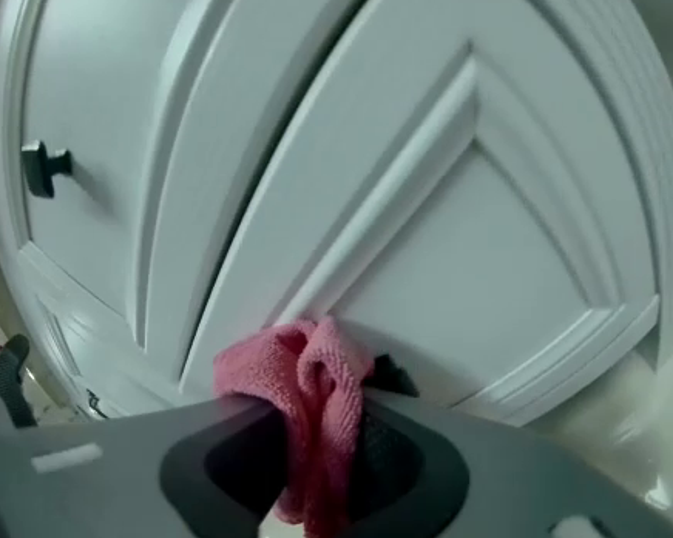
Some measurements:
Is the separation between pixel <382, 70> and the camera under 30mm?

No

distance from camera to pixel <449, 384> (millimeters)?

122

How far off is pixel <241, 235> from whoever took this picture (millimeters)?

79

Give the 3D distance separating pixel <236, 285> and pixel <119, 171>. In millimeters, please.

79

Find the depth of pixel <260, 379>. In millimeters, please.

88

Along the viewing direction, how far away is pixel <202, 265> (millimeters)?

90

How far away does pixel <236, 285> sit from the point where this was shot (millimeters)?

91

